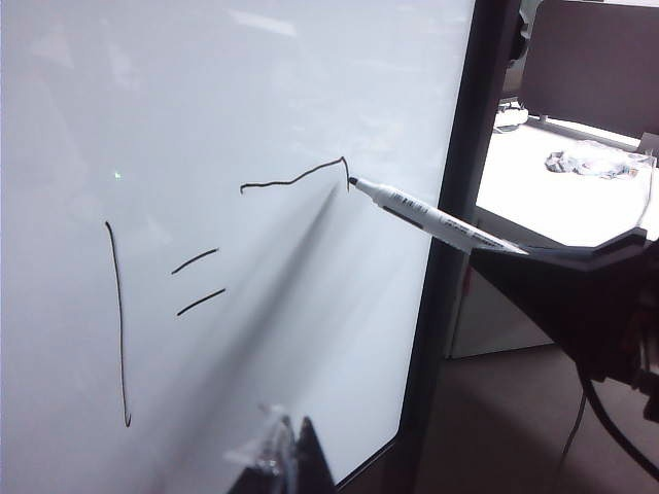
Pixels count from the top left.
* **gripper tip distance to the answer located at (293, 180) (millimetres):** 200
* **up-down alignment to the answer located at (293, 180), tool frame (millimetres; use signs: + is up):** -20
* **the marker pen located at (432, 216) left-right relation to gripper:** right
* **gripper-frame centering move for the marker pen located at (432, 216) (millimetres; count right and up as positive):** (63, -38)
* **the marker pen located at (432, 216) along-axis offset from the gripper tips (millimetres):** 186
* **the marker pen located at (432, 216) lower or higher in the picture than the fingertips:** higher
